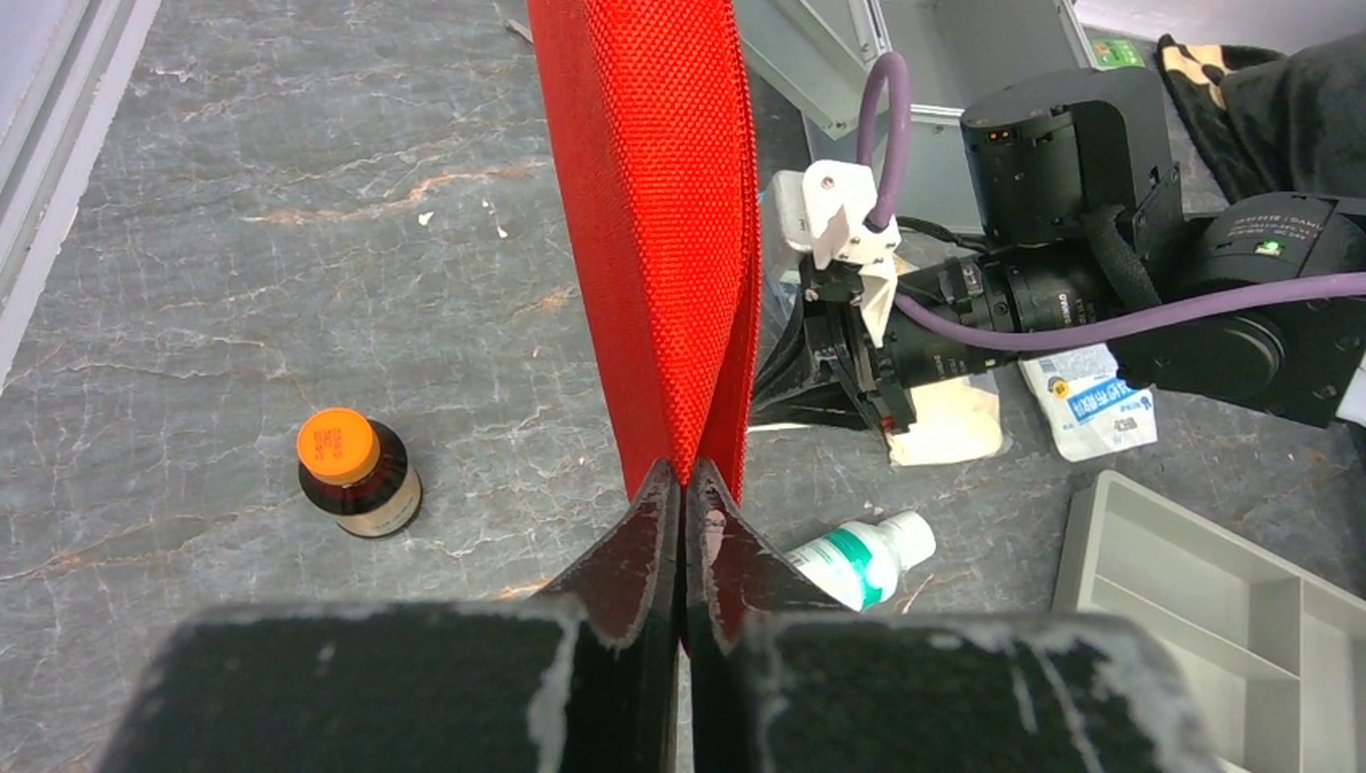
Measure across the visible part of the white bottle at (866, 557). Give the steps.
True span ≈ 4.4 cm
Edge pixels: (848, 522), (887, 598)
Span in the image = √((887 − 848)² + (598 − 522)²) = 85 px
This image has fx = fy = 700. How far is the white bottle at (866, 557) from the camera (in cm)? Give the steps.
Depth = focal length × true span / span in the image = 700 × 4.4 / 85 = 36.2 cm
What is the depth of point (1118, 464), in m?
0.48
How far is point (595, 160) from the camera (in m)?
0.13
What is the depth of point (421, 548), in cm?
36.0
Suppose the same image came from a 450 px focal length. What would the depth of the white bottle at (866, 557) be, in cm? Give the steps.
Depth = focal length × true span / span in the image = 450 × 4.4 / 85 = 23.3 cm
